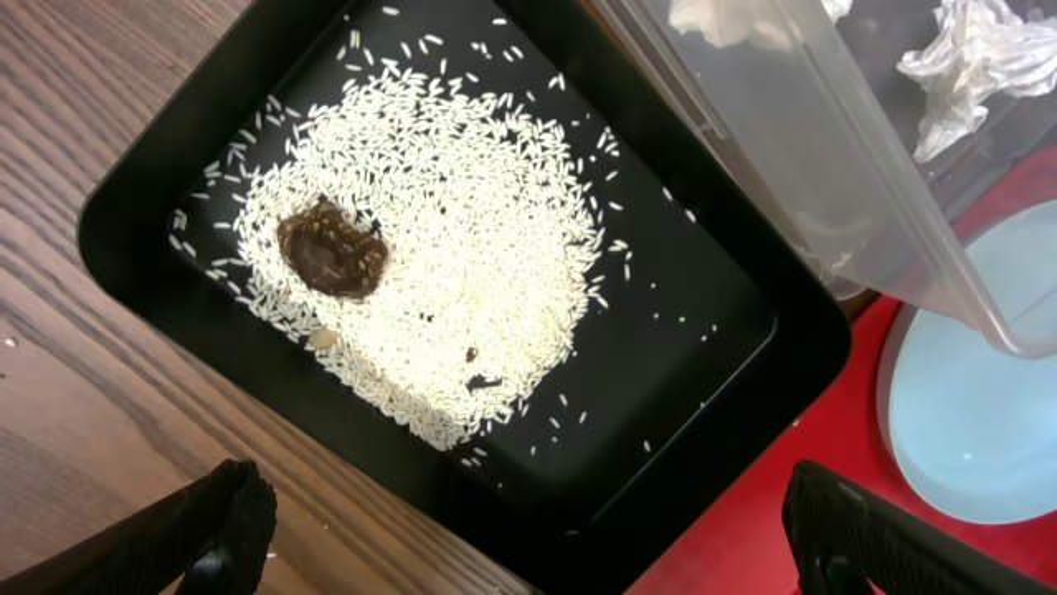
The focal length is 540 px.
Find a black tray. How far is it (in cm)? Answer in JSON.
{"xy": [597, 501], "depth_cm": 28.5}
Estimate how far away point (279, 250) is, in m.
0.23
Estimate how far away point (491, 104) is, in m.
0.23
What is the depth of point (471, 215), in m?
0.23
